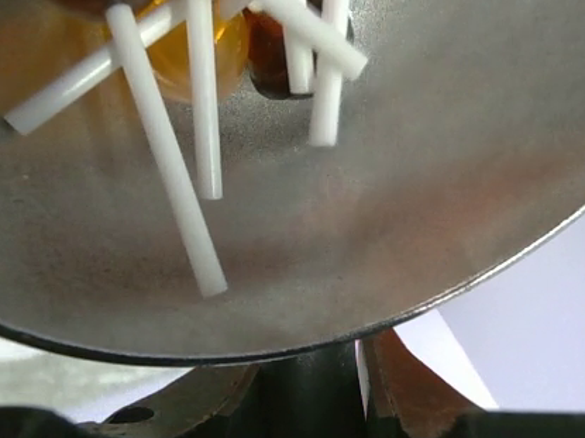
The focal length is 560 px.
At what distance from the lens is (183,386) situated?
89mm

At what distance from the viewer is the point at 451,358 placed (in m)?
0.823

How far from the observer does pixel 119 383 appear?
0.596m

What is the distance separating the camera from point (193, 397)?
0.083 meters

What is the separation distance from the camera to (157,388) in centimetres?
64.8

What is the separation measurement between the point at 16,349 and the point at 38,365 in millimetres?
59

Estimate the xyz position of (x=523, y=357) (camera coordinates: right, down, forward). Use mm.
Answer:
(326, 195, 747)

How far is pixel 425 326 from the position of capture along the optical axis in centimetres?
84.7

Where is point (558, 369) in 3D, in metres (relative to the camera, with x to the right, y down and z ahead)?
(0.355, 0.201, 0.699)

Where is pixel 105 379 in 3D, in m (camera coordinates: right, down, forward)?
(-0.189, 0.163, 0.571)

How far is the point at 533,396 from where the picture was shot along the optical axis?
73.7 centimetres

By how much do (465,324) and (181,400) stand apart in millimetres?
810

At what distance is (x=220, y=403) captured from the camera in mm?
80

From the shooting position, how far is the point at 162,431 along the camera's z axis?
0.066m
